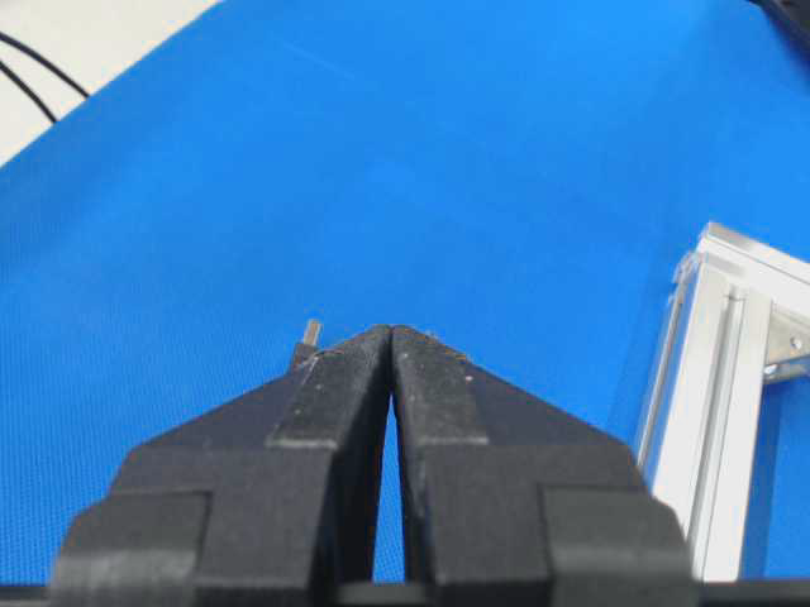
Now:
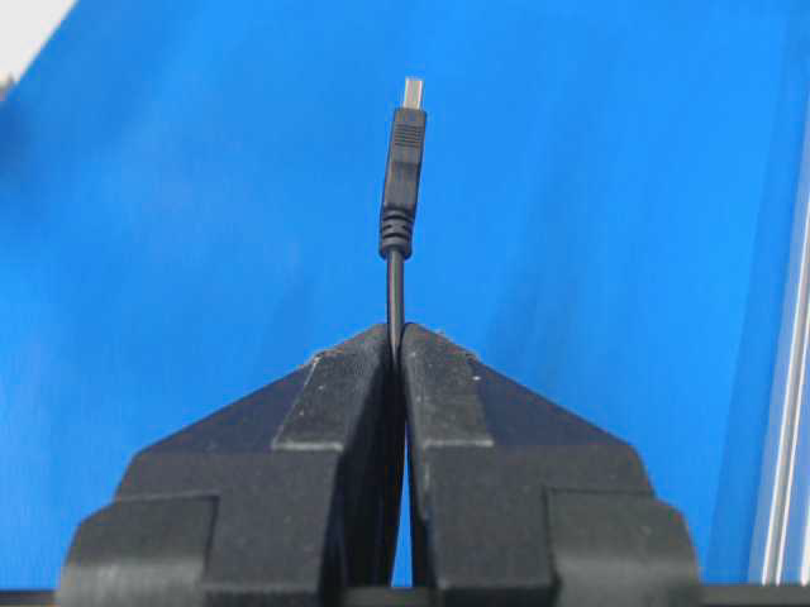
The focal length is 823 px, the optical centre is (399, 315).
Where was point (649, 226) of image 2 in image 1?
hidden
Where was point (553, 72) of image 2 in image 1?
[449, 273]
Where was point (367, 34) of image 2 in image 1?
[296, 213]
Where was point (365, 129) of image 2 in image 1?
[277, 290]
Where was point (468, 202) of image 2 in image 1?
hidden
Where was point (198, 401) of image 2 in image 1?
[66, 502]
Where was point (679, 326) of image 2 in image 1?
hidden
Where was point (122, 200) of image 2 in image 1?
[41, 310]
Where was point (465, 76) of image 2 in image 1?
[373, 262]
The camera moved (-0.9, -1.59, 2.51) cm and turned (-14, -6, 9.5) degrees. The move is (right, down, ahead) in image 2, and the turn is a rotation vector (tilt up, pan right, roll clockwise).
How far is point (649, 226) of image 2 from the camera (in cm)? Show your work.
Match in image 1: hidden, so can't triangulate
Estimated depth ~ 24.8 cm
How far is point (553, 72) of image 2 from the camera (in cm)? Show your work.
Match in image 1: (449, 273)
Lens distortion: small
With the camera's turn undone = (449, 273) rotated by (14, 6, -9.5) degrees = (515, 48)
Shift in x = 515 - 553 = -38 px
Pixels from centre = 515 - 399 = 116 px
Depth = (focal length * move right - pixels from centre * move ahead) / shift = (823 * (-0.9) - 116 * 2.51) / (-38) = (-740.7 - 291.16) / (-38) = -1031.86 / (-38) = 27.2 cm
